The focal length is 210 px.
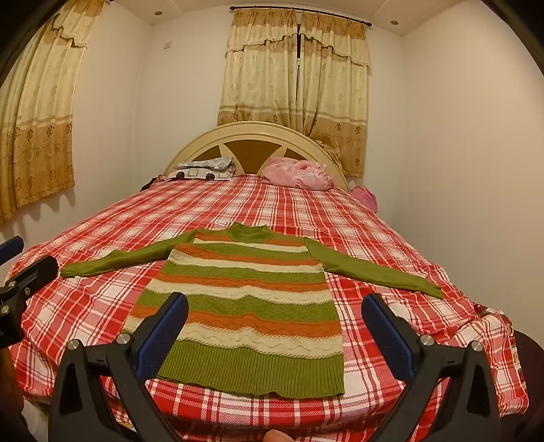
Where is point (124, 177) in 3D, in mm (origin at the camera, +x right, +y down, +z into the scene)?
(-1711, -653, 1877)

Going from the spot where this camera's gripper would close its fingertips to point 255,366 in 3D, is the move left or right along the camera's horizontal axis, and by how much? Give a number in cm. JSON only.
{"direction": "left", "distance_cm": 2.9}

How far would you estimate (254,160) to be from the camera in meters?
1.95

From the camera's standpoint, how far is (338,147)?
191.2 cm

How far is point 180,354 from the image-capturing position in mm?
263

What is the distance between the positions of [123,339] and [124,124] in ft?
8.46

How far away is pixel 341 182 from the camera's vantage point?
77.88 inches

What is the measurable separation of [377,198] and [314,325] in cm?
214.3

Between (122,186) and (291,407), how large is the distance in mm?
2540

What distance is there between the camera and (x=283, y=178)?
160.3 cm

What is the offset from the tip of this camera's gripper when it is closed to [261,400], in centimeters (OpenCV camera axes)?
(-1.7, 18.2, 8.3)

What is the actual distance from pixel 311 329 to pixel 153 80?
2741mm

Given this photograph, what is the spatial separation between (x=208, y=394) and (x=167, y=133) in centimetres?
238.2

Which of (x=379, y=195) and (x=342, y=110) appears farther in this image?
(x=379, y=195)

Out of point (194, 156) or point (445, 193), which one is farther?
point (194, 156)

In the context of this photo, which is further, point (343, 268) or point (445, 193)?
point (445, 193)

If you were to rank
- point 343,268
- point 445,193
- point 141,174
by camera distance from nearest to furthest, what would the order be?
point 343,268 → point 445,193 → point 141,174

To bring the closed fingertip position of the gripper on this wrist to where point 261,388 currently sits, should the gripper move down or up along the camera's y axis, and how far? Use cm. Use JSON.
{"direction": "down", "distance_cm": 17.0}

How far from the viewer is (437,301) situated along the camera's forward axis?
0.41 metres

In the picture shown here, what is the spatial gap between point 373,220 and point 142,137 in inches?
96.77

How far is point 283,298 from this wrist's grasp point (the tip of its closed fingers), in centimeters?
29.5

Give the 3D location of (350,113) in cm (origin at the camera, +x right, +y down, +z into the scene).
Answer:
(77.2, -123.4, 175.3)

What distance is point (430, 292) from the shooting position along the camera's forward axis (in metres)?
0.44

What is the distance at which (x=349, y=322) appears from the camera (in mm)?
356

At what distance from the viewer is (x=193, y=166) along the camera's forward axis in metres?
1.69

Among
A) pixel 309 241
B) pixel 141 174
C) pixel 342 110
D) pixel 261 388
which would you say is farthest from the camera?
pixel 141 174

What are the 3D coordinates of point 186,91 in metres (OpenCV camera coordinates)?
(-0.931, -1.537, 1.703)
